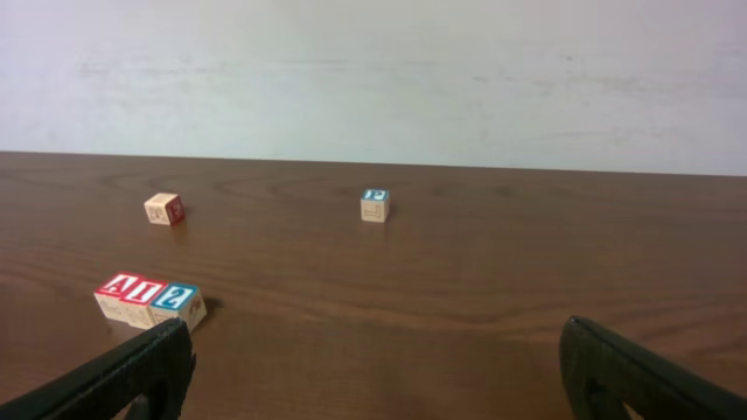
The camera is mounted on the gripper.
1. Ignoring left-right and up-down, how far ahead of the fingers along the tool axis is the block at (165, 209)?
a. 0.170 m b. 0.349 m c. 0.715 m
b. 0.349 m
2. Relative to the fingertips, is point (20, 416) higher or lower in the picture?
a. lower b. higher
a. lower
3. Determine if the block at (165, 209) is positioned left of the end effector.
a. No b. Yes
b. Yes
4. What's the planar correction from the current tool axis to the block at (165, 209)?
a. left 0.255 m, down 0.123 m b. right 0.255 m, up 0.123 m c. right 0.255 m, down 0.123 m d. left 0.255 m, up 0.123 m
a. left 0.255 m, down 0.123 m
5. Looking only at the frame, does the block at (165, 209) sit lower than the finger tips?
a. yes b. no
b. no
